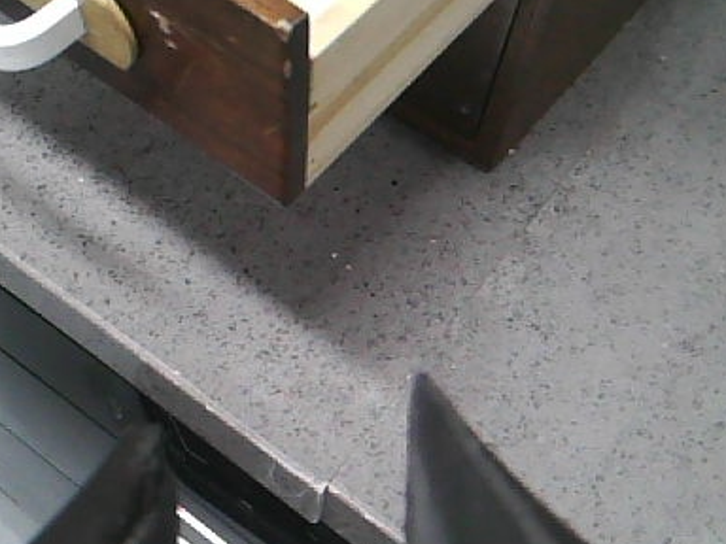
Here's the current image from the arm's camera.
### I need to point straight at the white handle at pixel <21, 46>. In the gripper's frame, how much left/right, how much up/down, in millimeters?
79 mm to the left, 26 mm up

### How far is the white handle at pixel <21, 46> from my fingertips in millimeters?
around 194 mm

